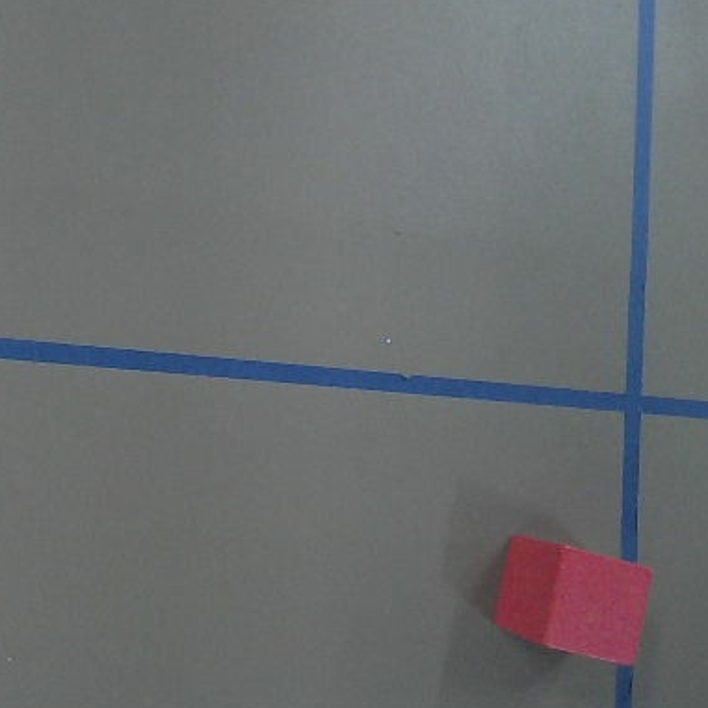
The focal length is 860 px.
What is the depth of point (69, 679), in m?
0.41
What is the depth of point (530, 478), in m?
0.46
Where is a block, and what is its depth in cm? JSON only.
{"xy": [571, 599], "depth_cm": 41.2}
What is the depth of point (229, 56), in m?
0.44
